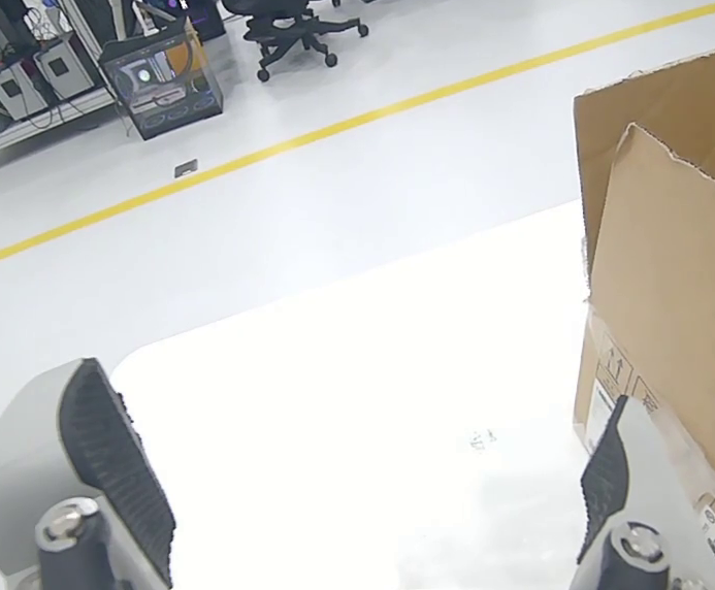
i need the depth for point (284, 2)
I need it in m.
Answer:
That's 2.863 meters.
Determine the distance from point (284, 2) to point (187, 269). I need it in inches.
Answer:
About 70.3 inches, straight-line.
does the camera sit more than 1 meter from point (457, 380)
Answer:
no
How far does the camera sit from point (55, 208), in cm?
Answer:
Its depth is about 252.0 centimeters.
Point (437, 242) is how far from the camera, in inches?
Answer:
64.5 inches.
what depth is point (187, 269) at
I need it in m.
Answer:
The depth is 1.868 meters.
